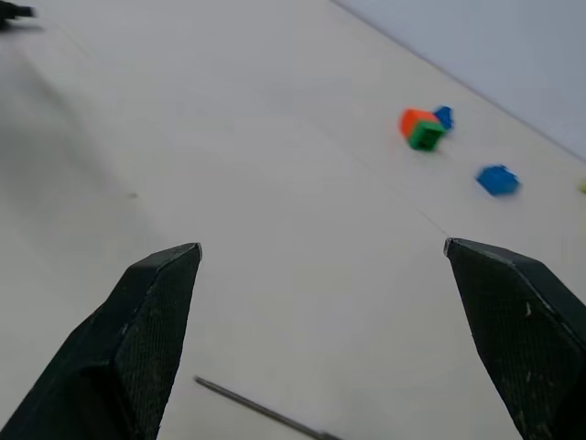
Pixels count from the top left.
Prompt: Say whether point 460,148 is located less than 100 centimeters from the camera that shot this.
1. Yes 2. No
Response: 1. Yes

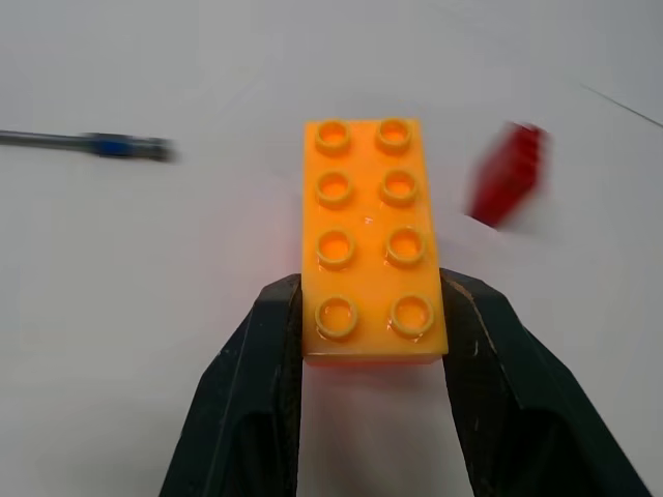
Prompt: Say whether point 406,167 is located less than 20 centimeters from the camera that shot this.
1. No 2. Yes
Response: 2. Yes

